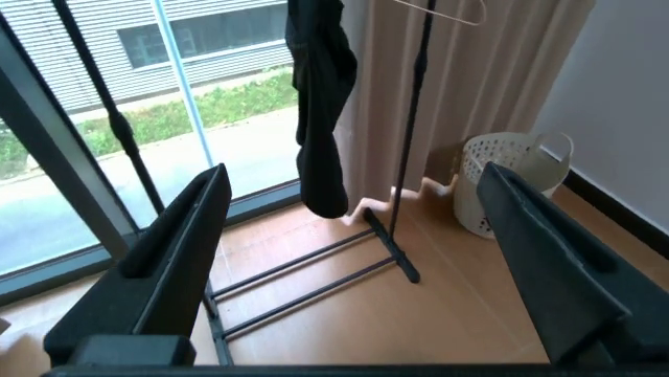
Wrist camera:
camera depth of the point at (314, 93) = 0.72 meters
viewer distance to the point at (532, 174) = 1.49 meters
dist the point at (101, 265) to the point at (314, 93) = 1.16 meters
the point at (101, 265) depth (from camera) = 1.33 meters
